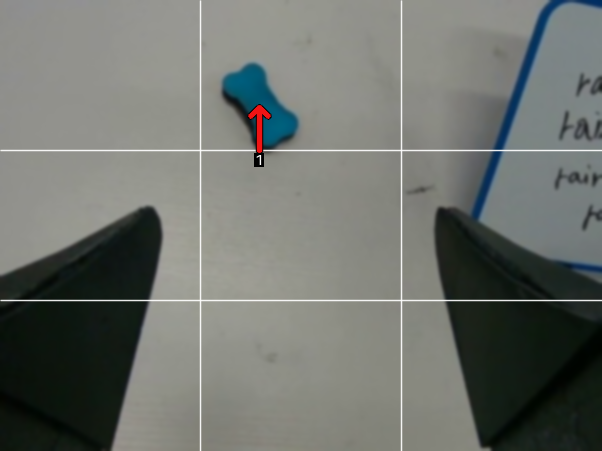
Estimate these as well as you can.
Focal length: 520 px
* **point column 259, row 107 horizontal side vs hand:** left
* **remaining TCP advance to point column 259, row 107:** 22 cm
